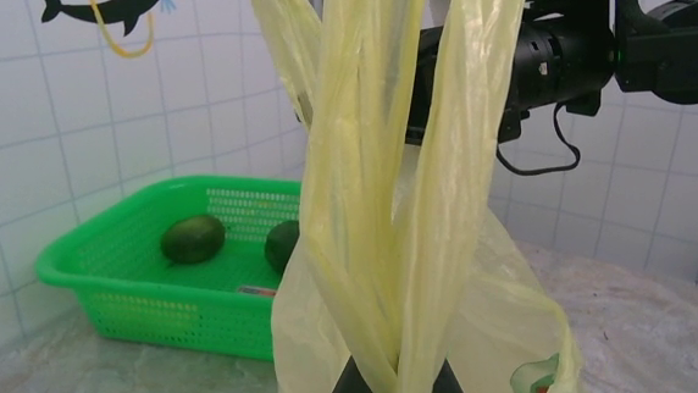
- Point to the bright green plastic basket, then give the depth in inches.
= x=147, y=300, 17.3 inches
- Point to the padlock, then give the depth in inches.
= No padlock in view.
